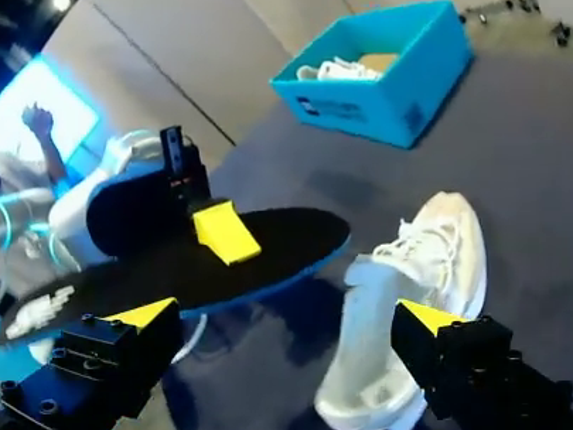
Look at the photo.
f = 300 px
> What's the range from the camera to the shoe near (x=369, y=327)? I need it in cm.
27.2 cm
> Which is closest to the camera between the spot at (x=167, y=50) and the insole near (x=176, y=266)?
The insole near (x=176, y=266)
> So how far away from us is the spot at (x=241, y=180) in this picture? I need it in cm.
77.1 cm
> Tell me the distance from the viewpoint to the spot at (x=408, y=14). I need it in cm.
51.2 cm
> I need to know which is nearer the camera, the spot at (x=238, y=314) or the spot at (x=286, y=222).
The spot at (x=286, y=222)
